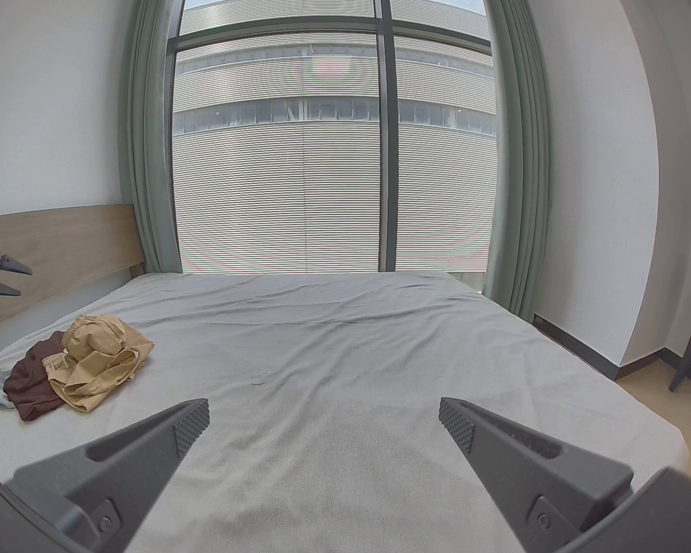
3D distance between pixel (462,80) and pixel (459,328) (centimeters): 155.1
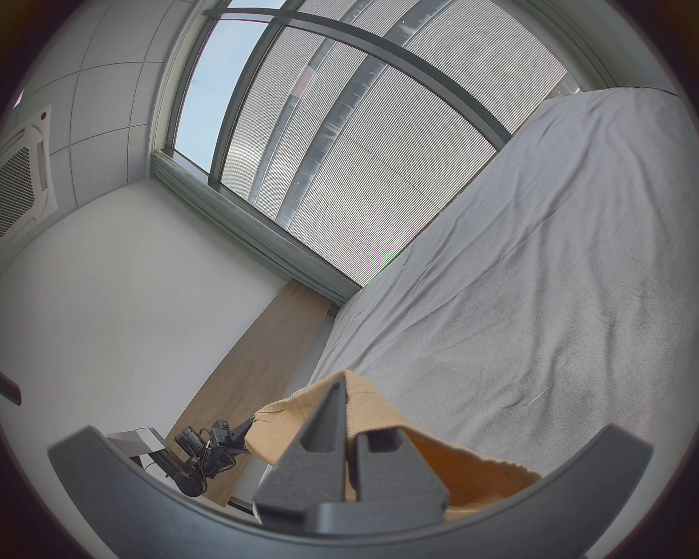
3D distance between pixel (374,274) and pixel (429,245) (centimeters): 65.3
